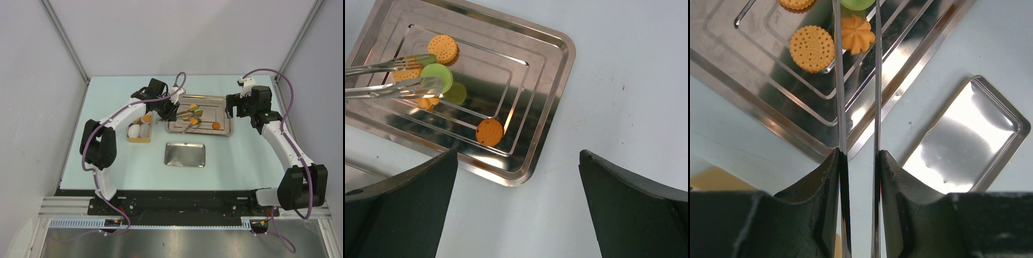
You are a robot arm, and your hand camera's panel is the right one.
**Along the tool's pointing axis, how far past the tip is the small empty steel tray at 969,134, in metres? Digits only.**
0.093

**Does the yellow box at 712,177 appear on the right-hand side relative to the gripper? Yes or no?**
no

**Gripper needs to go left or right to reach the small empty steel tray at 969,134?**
right

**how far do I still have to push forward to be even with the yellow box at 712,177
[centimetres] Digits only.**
2.1

